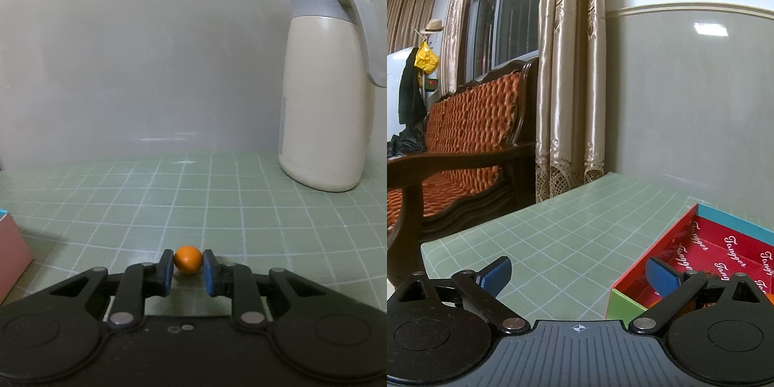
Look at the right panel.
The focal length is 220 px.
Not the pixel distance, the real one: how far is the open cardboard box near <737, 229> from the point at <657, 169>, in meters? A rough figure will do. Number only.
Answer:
0.36
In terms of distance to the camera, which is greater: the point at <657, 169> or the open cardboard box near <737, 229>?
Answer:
point at <657, 169>
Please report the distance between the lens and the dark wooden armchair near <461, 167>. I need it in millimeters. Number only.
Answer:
541
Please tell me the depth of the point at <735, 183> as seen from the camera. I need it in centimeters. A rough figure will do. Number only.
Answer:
47
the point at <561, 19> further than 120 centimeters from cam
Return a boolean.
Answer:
false
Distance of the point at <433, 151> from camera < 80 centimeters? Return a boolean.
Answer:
false
